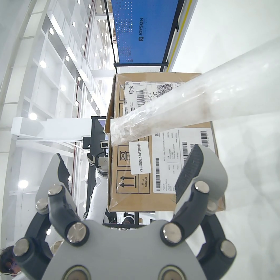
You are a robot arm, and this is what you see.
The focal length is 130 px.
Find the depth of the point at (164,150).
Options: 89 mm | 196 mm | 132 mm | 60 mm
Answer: 196 mm
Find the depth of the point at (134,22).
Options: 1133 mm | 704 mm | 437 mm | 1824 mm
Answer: 1824 mm
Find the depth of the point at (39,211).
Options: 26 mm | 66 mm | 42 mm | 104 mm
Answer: 66 mm
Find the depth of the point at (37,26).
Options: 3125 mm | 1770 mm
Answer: 3125 mm
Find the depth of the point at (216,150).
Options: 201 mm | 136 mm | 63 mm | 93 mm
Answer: 201 mm
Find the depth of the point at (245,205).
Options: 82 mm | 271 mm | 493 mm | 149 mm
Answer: 149 mm
